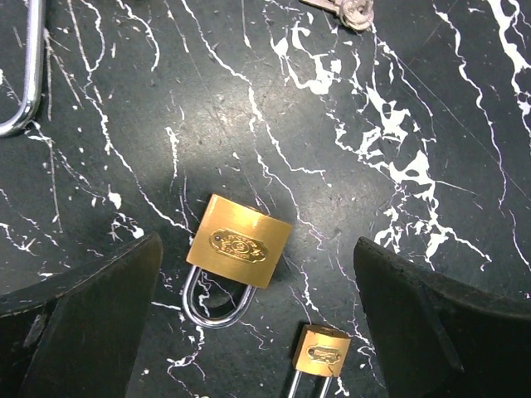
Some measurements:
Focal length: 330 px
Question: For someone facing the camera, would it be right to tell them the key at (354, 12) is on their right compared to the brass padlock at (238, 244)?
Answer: No.

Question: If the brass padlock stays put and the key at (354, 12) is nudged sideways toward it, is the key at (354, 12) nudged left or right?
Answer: Left.

